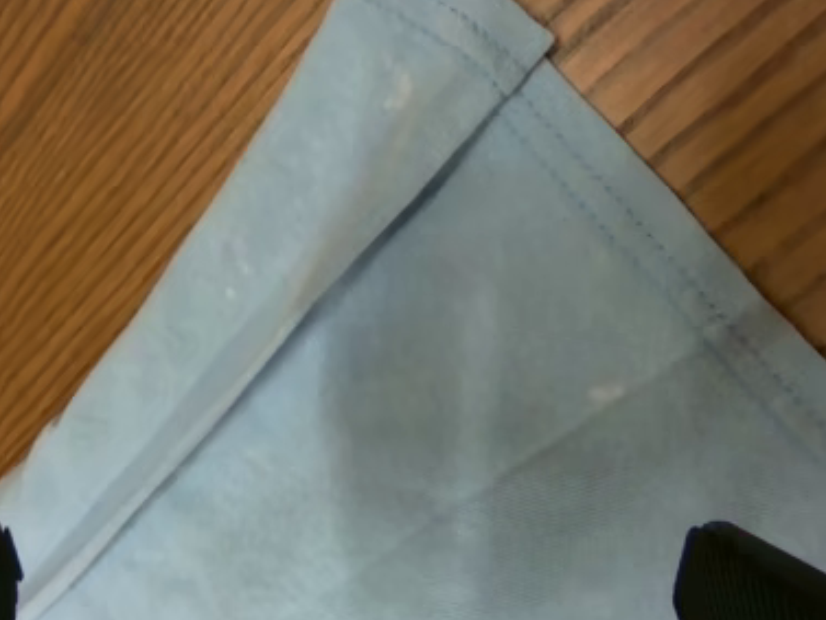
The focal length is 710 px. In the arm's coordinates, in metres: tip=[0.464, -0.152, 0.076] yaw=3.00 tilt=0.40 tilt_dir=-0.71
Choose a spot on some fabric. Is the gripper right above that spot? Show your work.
Fabric: at (452, 377)
Going straight down, the gripper lands at: (461, 378)
Gap right in the picture: about -0.002 m
Gap up in the picture: about 0.001 m
Picture right, in the arm's axes = (cos(yaw), sin(yaw)) = (cos(3.00), sin(3.00)) = (-0.990, 0.141)
Picture up, in the arm's axes = (-sin(yaw), cos(yaw)) = (-0.141, -0.990)
Move = gap right * picture right + gap up * picture up = -0.002 * (-0.990, 0.141) + 0.001 * (-0.141, -0.990) = (0.002, -0.001) m
Goal = tip + move = (0.464, -0.152) + (0.002, -0.001) = (0.466, -0.153) m
Length of the move = sqrt(0.002^2 + (-0.001)^2) = 0.002 m
Lined up (within 0.02 m)? 0.002 < 0.02, so yes
